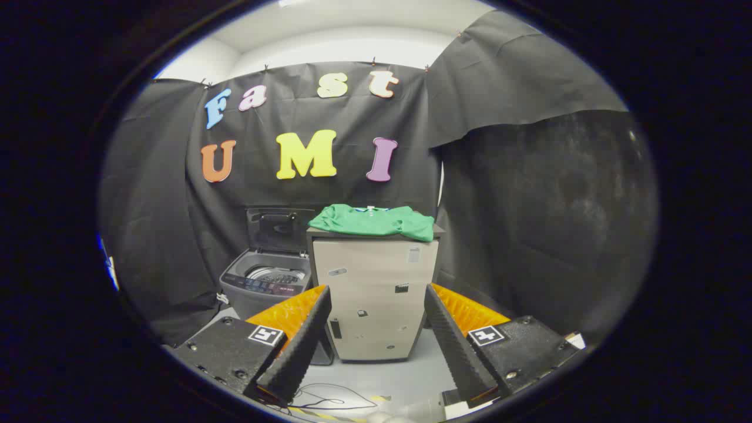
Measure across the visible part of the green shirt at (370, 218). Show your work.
True span ≈ 33.8 cm
Endpoints: (319, 214), (432, 225)
Span in pixels = sqrt((432 - 319)^2 + (225 - 214)^2) = 114 px
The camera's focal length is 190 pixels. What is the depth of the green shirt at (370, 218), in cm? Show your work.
Distance from the camera = focal length * true span / span in pixels = 190 * 33.8 / 114 = 56.3 cm
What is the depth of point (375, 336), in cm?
60.9
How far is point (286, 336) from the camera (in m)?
0.069
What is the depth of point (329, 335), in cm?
58.7
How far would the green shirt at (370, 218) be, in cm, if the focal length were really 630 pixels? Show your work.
Distance from the camera = focal length * true span / span in pixels = 630 * 33.8 / 114 = 186.8 cm
